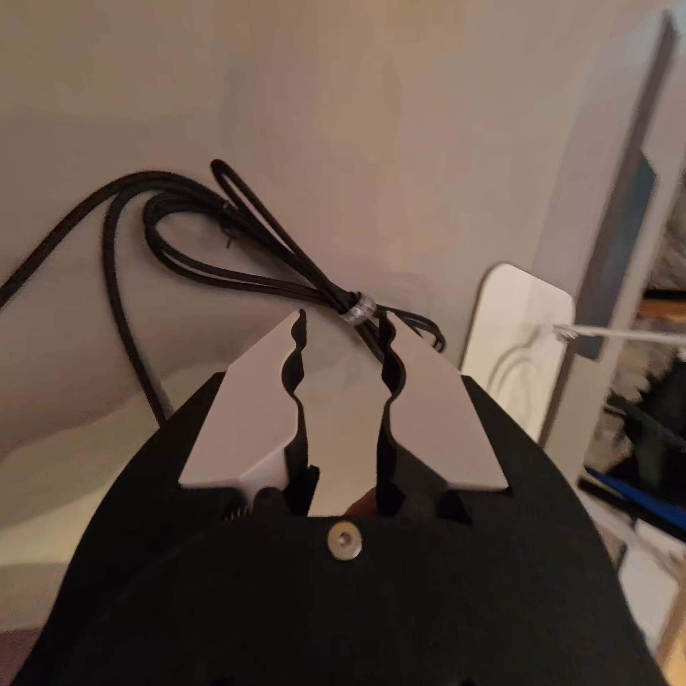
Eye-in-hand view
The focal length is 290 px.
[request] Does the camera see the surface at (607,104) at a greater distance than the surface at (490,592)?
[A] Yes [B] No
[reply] A
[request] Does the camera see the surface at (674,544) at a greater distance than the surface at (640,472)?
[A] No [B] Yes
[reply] B
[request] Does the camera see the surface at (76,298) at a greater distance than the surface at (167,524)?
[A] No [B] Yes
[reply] B
